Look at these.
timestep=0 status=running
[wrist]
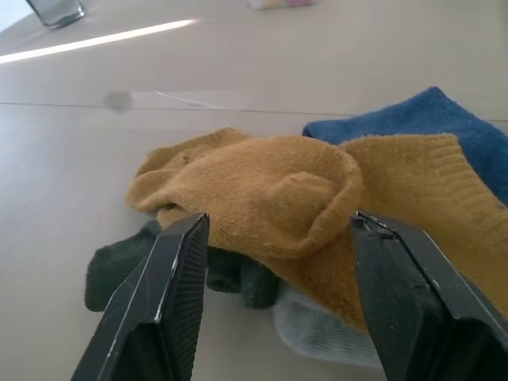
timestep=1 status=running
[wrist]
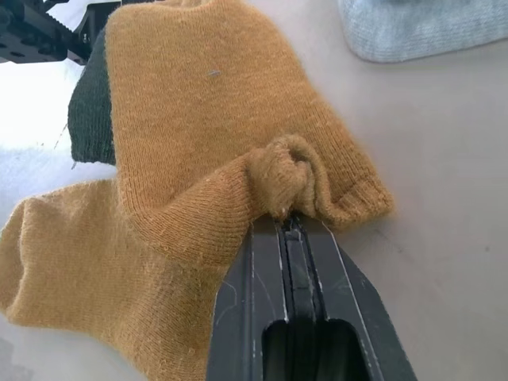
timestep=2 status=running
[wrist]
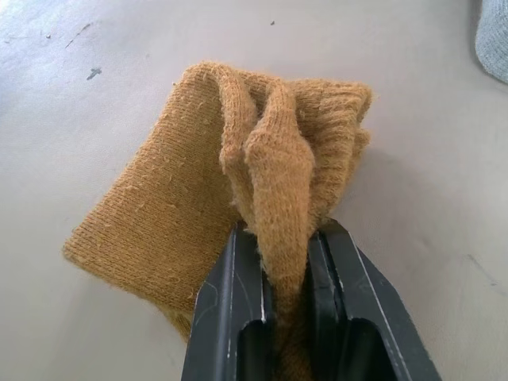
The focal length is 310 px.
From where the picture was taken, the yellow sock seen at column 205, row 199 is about 0.095 meters away.
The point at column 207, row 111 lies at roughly 0.099 meters from the camera.
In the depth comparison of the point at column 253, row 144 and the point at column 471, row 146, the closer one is the point at column 253, row 144.
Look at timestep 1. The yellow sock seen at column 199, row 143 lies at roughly 0.111 meters from the camera.
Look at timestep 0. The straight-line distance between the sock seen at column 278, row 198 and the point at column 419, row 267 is 0.065 meters.
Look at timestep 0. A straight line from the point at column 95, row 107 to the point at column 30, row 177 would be 0.105 meters long.
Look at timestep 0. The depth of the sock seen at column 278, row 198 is 0.123 meters.
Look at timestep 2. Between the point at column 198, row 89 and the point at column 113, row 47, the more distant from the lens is the point at column 113, row 47.
